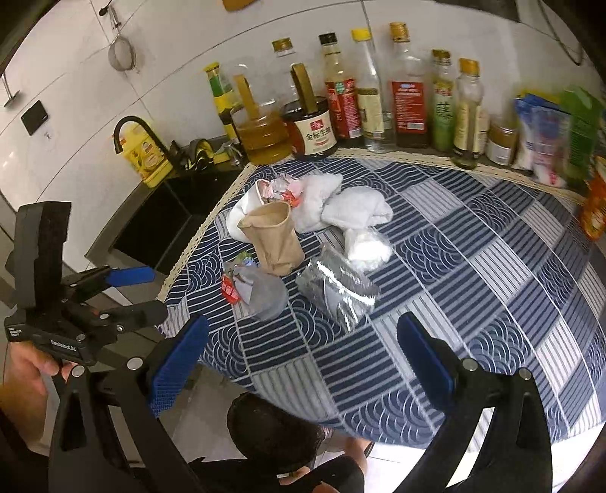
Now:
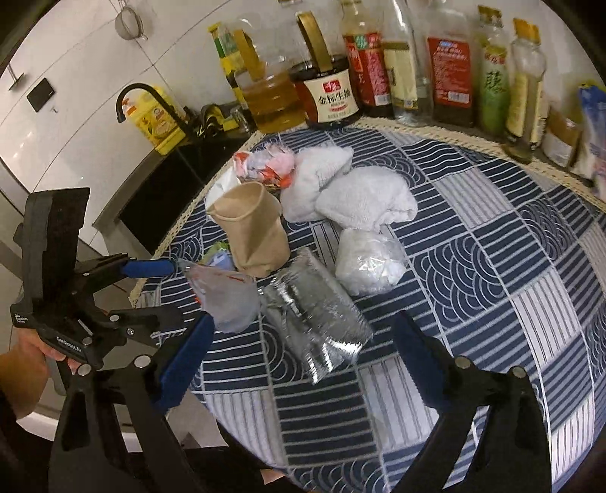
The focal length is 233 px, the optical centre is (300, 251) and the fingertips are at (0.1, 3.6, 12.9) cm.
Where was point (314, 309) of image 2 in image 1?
[342, 280]
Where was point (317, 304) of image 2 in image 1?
[344, 277]
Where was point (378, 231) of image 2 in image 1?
[369, 230]
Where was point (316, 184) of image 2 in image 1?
[320, 201]
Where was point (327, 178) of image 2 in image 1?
[326, 197]
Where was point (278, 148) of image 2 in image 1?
[289, 175]
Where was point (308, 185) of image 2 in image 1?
[315, 202]
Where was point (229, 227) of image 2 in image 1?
[269, 233]
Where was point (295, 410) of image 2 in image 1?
[334, 366]
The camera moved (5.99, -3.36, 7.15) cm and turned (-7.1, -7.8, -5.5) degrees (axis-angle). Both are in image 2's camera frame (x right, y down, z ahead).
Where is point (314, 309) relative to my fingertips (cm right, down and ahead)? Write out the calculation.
In image 1: (342, 280)
Lens distortion: small
Without the rotation = (342, 280) rotated by (7.1, 7.8, 5.5) degrees = (374, 257)
Shift in x = 374 - 314 = 60 px
Pixels from centre = 374 - 300 = 74 px
Depth = (focal length · move right - pixels from centre · move ahead) / shift = (233 · 5.99 - 74 · 7.15) / 60 = (1395.67 - 529.1) / 60 = 866.57 / 60 = 14.4 cm
Right of the camera = (x - centre x) · depth / focal length = (314 - 300) · 14.4 / 233 = 0.9 cm
Down from the camera = (y - centre y) · depth / focal length = (309 - 251) · 14.4 / 233 = 3.6 cm
From the fingertips = (right, down, depth) - fingertips = (0.9, 3.6, 14.4) - (0.1, 3.6, 12.9) = (0.8, 0.0, 1.5) cm
If I closed now, would that point be between the fingertips? no
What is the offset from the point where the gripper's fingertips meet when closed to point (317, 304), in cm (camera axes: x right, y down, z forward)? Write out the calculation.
In image 1: (344, 277)
Lens distortion: small
Without the rotation = (344, 277) rotated by (7.1, 7.8, 5.5) degrees = (376, 254)
Shift in x = 376 - 317 = 59 px
Pixels from centre = 376 - 300 = 76 px
Depth = (focal length · move right - pixels from centre · move ahead) / shift = (233 · 5.99 - 76 · 7.15) / 59 = (1395.67 - 543.4) / 59 = 852.27 / 59 = 14.4 cm
Right of the camera = (x - centre x) · depth / focal length = (317 - 300) · 14.4 / 233 = 1.1 cm
Down from the camera = (y - centre y) · depth / focal length = (304 - 251) · 14.4 / 233 = 3.3 cm
From the fingertips = (right, down, depth) - fingertips = (1.1, 3.3, 14.4) - (0.1, 3.6, 12.9) = (1.0, -0.3, 1.5) cm
If I closed now, would that point be between the fingertips? no
